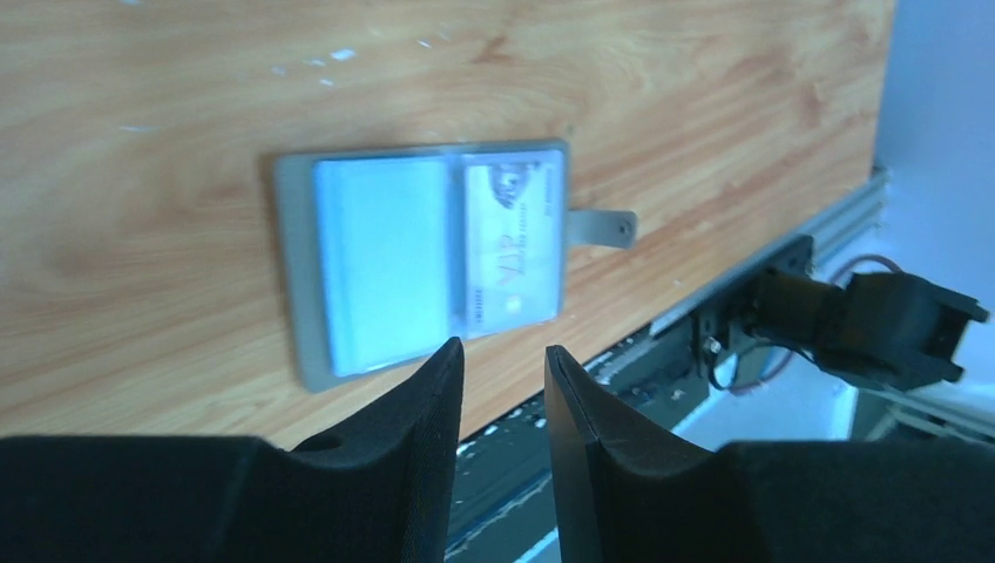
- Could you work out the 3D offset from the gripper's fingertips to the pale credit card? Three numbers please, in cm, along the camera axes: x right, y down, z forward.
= (0.4, -6.8, 10.6)
